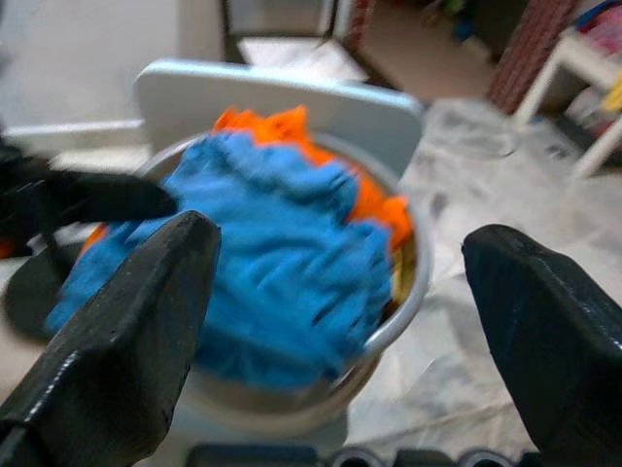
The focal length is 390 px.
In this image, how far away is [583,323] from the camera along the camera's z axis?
0.203ft

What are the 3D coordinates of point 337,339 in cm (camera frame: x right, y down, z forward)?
(1.8, 7.6, 27.9)

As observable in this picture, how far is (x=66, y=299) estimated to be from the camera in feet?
0.996

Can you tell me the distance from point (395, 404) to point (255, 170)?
2.468 feet

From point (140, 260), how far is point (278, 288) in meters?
0.206

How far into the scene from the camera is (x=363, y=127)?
20.66 inches

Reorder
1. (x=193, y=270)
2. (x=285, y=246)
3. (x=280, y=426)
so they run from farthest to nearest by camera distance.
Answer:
(x=280, y=426) > (x=285, y=246) > (x=193, y=270)

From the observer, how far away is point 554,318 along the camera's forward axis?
67 millimetres

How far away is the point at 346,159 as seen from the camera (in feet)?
1.649

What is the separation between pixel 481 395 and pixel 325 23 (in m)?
1.166

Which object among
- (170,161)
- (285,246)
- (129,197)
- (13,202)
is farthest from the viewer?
(170,161)

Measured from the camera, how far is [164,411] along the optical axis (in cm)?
7.1

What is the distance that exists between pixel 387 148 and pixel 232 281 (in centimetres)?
34.8

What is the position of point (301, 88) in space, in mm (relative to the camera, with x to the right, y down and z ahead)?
(-13, -183, 493)

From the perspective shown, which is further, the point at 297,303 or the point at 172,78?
the point at 172,78

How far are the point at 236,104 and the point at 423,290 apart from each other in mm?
333

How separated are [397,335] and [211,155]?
22.8 centimetres

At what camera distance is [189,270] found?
0.260 feet

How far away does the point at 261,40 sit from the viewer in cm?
107.1

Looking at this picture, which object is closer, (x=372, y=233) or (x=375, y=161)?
(x=372, y=233)

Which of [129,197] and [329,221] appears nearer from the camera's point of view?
[129,197]

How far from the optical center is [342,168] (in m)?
0.334

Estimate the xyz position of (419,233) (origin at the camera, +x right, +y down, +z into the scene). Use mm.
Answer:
(113, 1, 412)
